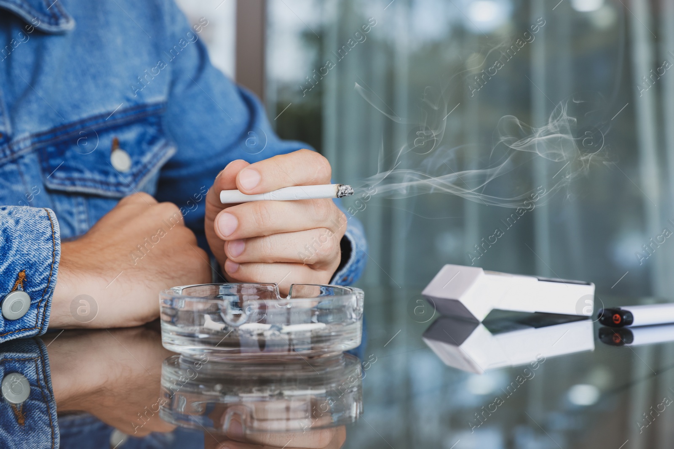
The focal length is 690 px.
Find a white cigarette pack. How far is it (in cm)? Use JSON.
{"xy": [505, 293], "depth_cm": 35.2}
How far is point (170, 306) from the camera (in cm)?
25.4
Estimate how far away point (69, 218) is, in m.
0.470
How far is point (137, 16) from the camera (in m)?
0.516
